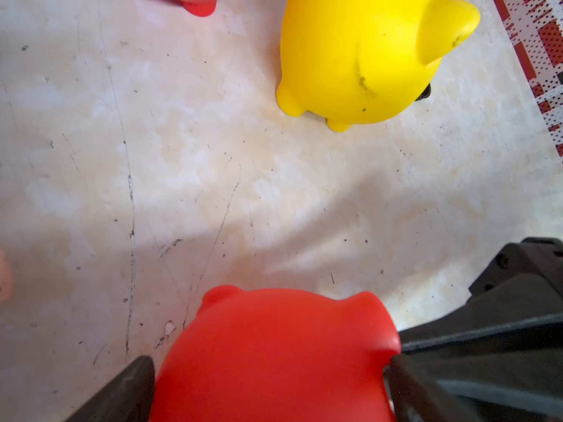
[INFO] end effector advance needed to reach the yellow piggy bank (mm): 114
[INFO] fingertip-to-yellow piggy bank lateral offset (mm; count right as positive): 55
